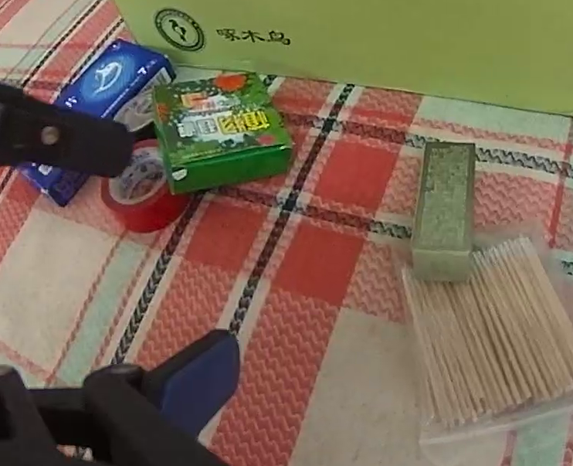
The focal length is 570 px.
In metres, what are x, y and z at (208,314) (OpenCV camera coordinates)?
(-0.036, 0.036, 0.255)

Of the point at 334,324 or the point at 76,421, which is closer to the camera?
the point at 76,421

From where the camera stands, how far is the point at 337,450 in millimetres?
209

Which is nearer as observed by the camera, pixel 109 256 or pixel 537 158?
pixel 537 158

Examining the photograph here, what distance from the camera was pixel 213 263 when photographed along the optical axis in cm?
26.9

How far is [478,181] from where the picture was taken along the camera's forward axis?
254mm

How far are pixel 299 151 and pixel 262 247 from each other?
56mm

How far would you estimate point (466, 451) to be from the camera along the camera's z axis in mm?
195

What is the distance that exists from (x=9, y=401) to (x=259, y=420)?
0.15 m

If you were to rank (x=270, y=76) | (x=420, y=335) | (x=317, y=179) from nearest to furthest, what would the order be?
(x=420, y=335) → (x=317, y=179) → (x=270, y=76)

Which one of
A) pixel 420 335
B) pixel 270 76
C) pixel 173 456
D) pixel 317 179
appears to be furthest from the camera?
pixel 270 76

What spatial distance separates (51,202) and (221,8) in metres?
0.15

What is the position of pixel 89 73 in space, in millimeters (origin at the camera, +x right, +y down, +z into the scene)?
(-131, -100, 349)

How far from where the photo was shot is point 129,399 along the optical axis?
8.5 cm

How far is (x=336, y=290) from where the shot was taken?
0.24 meters

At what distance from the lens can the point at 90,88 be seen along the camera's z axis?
13.40 inches

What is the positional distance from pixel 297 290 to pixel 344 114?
100 mm

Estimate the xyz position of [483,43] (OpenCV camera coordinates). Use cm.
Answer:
(8.7, -8.6, 23.7)

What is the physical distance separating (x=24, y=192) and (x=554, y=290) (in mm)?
306

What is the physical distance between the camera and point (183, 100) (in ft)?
0.93

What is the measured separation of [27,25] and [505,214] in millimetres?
436

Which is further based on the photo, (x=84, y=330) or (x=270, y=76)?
(x=270, y=76)

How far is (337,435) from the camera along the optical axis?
21.2 cm
